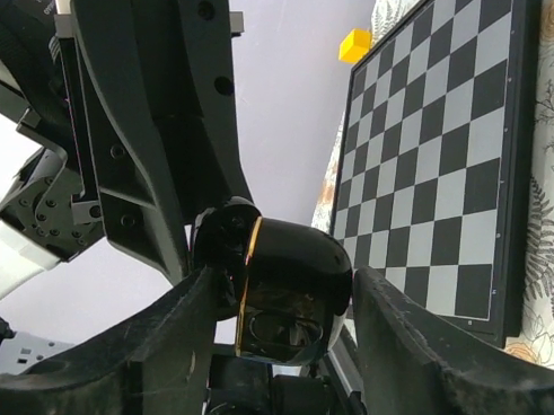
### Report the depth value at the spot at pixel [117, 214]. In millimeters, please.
207 mm.

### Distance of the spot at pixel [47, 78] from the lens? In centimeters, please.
26.6 cm.

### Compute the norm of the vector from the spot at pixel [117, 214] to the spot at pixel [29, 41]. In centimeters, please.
11.8 cm.

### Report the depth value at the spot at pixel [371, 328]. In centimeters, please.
11.1 cm.

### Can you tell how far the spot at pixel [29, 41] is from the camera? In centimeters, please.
25.4 cm.

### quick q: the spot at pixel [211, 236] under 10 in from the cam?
Yes.

